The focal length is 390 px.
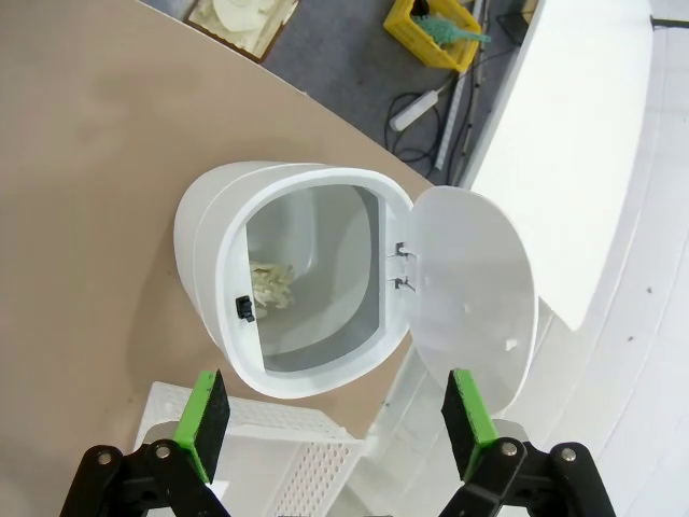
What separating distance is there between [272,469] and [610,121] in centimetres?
91.2

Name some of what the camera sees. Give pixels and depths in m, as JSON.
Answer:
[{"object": "pale crumpled wad", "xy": [270, 287], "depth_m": 0.339}, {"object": "basket", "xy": [324, 474], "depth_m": 0.382}, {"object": "bin", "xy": [206, 264], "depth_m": 0.190}]

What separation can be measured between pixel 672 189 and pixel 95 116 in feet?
4.86

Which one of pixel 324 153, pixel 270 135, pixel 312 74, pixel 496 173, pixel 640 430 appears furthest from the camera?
pixel 312 74

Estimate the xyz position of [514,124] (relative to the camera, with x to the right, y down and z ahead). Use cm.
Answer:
(23.9, -20.4, 49.5)

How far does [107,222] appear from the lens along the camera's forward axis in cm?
25.3

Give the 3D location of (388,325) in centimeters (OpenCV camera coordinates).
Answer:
(2.8, 3.8, 25.4)

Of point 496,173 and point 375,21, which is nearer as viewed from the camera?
point 496,173

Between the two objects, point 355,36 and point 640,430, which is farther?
point 355,36

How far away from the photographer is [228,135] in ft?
0.95

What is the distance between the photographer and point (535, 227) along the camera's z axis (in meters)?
0.58

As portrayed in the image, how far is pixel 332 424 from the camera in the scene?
371 millimetres

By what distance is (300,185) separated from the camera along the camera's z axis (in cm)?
19.2

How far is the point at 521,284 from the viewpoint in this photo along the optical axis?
0.14 metres

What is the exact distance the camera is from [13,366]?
0.23 m

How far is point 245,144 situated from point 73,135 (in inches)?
5.44

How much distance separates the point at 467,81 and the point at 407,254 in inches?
66.18

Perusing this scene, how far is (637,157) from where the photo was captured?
3.545 ft
